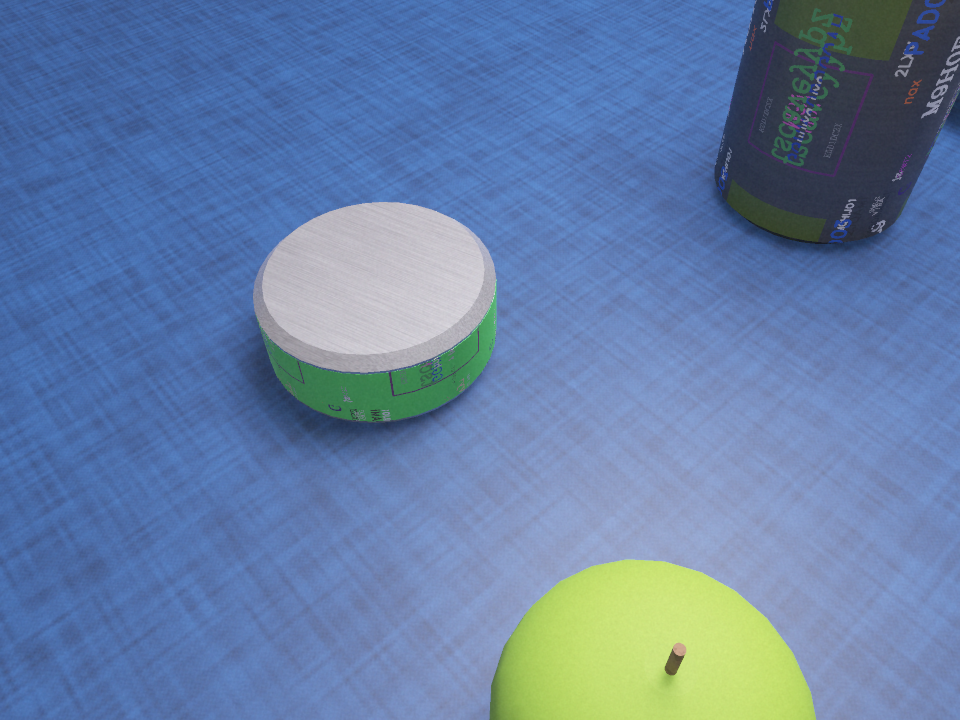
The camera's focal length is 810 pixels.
What depth would a depth sensor at the camera report for the can at [377, 311], in inches? -> 10.6
How far does point [489, 277] sit from the can at [377, 311], in inches? -> 1.6
Taking point [786, 104] as the reference, how far behind it is point [685, 99] in depth, in inches? -> 4.5
Looking at this photo, what's the depth of point [489, 277], in inches? -> 11.1
Distance of point [904, 635] relative to point [716, 683], in inches? -> 4.1
Which of point [904, 635] and point [542, 227] is the camera farther from? -> point [542, 227]
How much more distant than point [716, 683] is point [275, 326], in inches? -> 4.3
need distance point [542, 227] to point [685, 99]
(Unit: inches) -> 5.0
